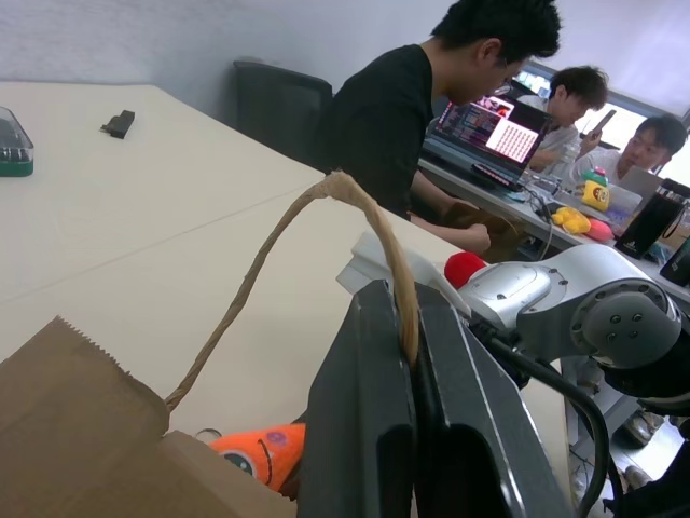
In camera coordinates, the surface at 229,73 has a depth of 1011 mm.
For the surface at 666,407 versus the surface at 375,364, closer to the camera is the surface at 375,364.
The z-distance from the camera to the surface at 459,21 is 885 mm.
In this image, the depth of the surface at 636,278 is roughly 233 mm.
